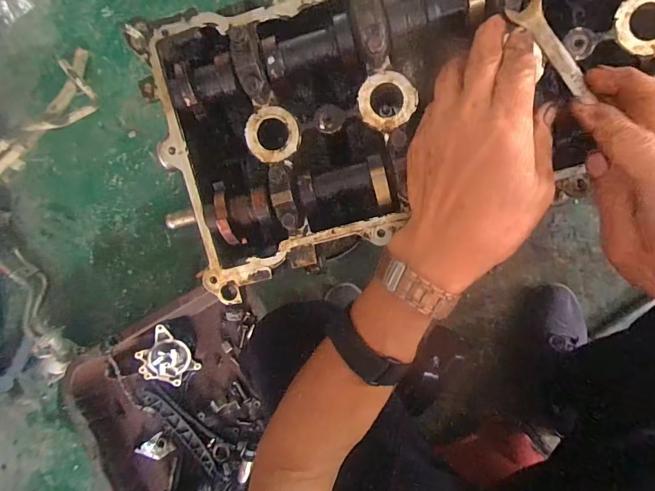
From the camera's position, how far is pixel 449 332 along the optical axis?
765mm

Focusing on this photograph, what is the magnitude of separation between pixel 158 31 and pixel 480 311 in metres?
0.687

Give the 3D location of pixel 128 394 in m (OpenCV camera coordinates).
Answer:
(-0.387, 0.290, 0.775)

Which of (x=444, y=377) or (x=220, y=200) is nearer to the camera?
(x=220, y=200)

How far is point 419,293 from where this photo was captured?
0.782 ft

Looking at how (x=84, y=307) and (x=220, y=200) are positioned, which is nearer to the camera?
(x=220, y=200)

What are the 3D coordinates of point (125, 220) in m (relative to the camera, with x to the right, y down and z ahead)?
(-0.439, -0.054, 0.870)

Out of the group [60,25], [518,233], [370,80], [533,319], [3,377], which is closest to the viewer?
[518,233]

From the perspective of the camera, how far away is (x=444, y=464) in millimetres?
686

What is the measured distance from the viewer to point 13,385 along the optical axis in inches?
32.99

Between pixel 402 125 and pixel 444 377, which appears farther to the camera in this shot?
pixel 444 377

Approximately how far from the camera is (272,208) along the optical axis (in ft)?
0.928

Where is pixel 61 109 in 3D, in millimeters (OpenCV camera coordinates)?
(-531, -273, 801)

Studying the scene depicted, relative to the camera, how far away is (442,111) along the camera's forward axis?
0.774ft

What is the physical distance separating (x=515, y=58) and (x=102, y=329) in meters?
0.866

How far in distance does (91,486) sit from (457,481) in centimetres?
70.0

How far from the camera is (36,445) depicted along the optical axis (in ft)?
2.716

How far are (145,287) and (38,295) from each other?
20.8 cm

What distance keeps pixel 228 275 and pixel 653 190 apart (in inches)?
10.94

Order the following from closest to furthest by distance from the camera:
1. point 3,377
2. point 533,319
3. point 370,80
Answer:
point 370,80 → point 533,319 → point 3,377

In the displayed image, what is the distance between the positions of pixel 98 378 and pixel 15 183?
458mm

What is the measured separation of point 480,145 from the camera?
21.3 centimetres

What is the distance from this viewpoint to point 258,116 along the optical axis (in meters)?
0.296
